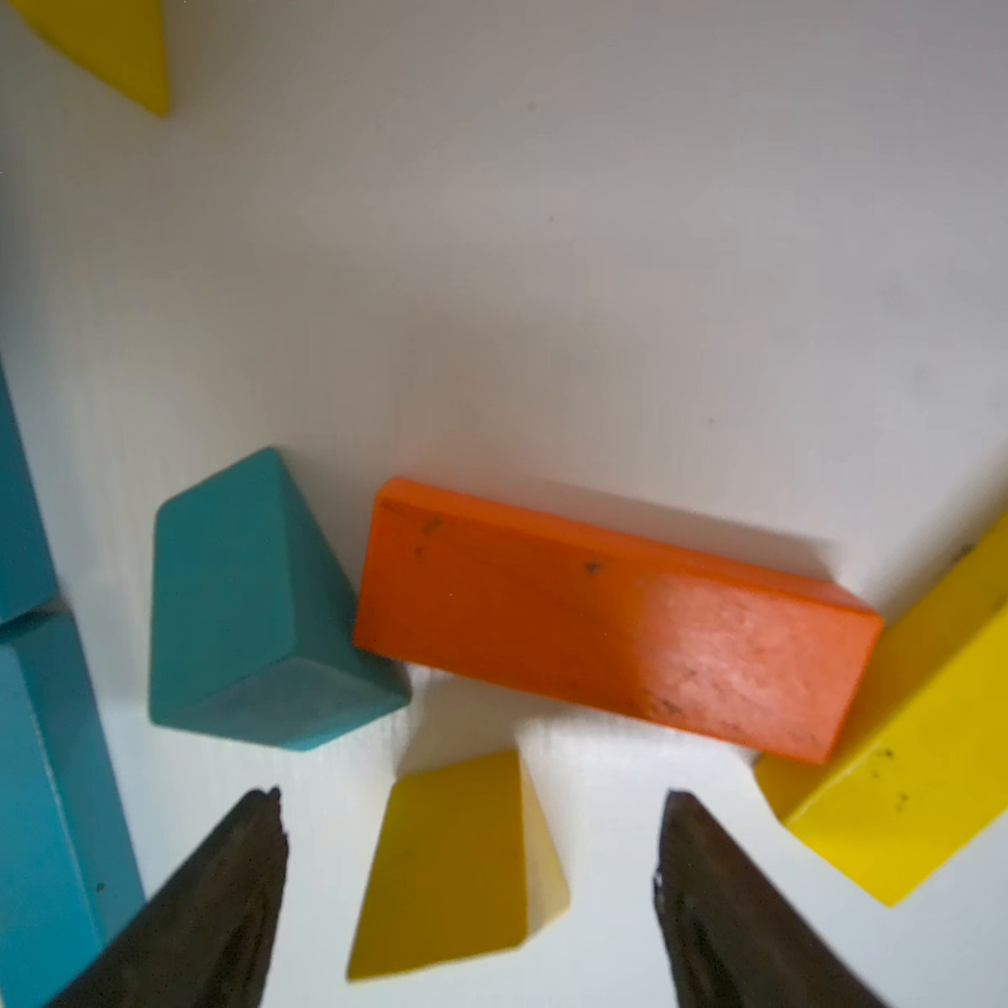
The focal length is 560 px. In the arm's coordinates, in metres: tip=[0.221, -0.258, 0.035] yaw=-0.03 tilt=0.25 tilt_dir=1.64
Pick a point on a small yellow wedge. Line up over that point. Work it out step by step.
Small yellow wedge: pixel (451, 873)
Going straight down, the gripper lands at: (473, 725)
Gap right in the picture ≈ -0.003 m
Gap up in the picture ≈ -0.008 m
Picture right, in the arm's axes = (cos(yaw), sin(yaw)) = (cos(-0.03), sin(-0.03)) = (1.000, -0.030)
Picture up, in the arm's axes = (-sin(yaw), cos(yaw)) = (0.030, 1.000)
Move = gap right × picture right + gap up × picture up = -0.003 × (1.000, -0.030) + (-0.008) × (0.030, 1.000) = (-0.003, -0.008) m
Target = tip + move = (0.221, -0.258) + (-0.003, -0.008) = (0.218, -0.266) m
Distance to move = √((-0.003)² + (-0.008)²) = 0.009 m
Lined up to begin with (within 0.02 m)? 0.009 < 0.02, so yes
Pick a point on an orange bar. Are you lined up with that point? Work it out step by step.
Orange bar: pixel (609, 618)
Going straight down, the gripper lands at: (473, 725)
Gap right in the picture ≈ 0.024 m
Gap up in the picture ≈ 0.030 m
Picture right, in the arm's axes = (cos(yaw), sin(yaw)) = (cos(-0.03), sin(-0.03)) = (1.000, -0.030)
Picture up, in the arm's axes = (-sin(yaw), cos(yaw)) = (0.030, 1.000)
Move = gap right × picture right + gap up × picture up = 0.024 × (1.000, -0.030) + 0.030 × (0.030, 1.000) = (0.025, 0.029) m
Target = tip + move = (0.221, -0.258) + (0.025, 0.029) = (0.246, -0.229) m
Distance to move = √(0.025² + 0.029²) = 0.038 m
Lined up (within 0.02 m)? 0.038 ≥ 0.02, so no
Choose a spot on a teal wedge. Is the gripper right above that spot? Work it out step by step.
Teal wedge: pixel (249, 603)
Going straight down, the gripper lands at: (473, 725)
Gap right in the picture ≈ -0.037 m
Gap up in the picture ≈ 0.034 m
Picture right, in the arm's axes = (cos(yaw), sin(yaw)) = (cos(-0.03), sin(-0.03)) = (1.000, -0.030)
Picture up, in the arm's axes = (-sin(yaw), cos(yaw)) = (0.030, 1.000)
Move = gap right × picture right + gap up × picture up = -0.037 × (1.000, -0.030) + 0.034 × (0.030, 1.000) = (-0.036, 0.035) m
Target = tip + move = (0.221, -0.258) + (-0.036, 0.035) = (0.185, -0.223) m
Distance to move = √((-0.036)² + 0.035²) = 0.050 m
Lined up (within 0.02 m)? 0.050 ≥ 0.02, so no
